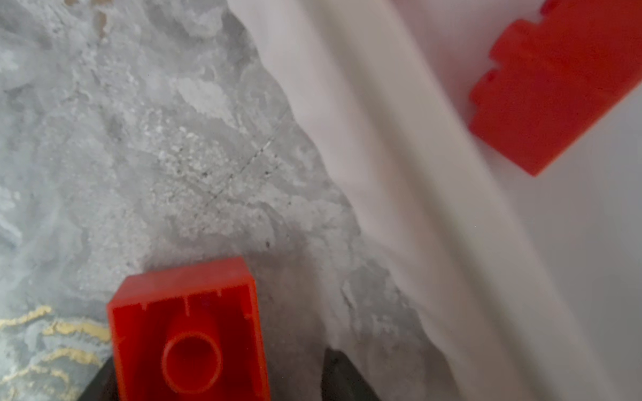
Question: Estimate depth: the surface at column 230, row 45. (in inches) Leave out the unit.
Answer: 3.7

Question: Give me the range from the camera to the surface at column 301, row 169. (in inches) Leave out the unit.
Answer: 4.0

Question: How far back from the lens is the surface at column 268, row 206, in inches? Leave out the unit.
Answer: 4.0

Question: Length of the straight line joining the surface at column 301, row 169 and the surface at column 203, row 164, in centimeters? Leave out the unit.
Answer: 2.8

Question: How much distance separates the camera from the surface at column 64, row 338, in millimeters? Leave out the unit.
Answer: 85

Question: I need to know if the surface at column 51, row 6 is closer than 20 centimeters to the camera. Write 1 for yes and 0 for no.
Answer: 1

